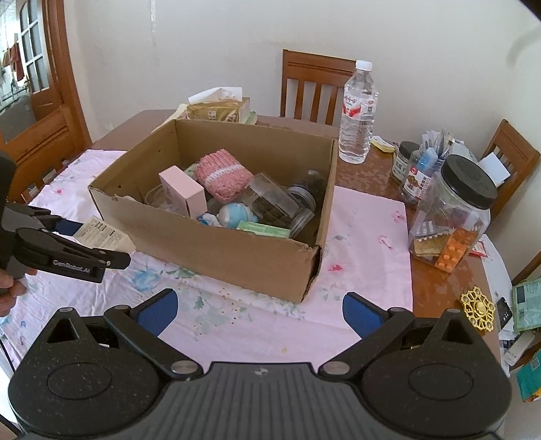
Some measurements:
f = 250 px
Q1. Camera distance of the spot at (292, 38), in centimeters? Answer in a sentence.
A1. That's 105.1 centimeters.

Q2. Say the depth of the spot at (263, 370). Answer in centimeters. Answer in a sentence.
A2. That's 5.4 centimeters.

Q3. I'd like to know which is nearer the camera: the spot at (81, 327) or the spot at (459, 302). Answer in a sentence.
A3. The spot at (81, 327) is closer.

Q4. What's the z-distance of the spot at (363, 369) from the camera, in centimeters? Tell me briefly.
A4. 5.5 centimeters.

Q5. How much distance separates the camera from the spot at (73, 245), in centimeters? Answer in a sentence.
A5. Its depth is about 17.4 centimeters.

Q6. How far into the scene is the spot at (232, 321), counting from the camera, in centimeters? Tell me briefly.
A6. Around 26.8 centimeters.

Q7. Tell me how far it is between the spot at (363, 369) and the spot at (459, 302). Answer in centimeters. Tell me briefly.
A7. Close to 34.5 centimeters.

